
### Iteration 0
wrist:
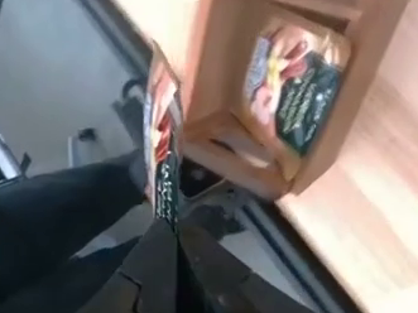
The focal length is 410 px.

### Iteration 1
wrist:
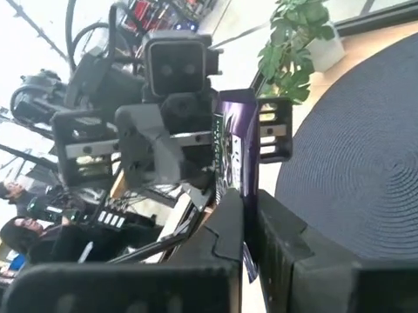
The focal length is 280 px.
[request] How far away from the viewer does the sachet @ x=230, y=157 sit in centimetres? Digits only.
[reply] 11.3
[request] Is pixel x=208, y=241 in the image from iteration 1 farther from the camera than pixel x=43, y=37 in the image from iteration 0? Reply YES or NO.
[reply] NO.
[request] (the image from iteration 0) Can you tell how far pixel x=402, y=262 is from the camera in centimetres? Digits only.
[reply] 23.7
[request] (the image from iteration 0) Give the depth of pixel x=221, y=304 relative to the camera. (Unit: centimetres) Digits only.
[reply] 6.8
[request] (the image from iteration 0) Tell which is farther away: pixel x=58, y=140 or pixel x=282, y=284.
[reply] pixel x=58, y=140
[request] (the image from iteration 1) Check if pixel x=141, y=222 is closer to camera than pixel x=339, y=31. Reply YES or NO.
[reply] NO.
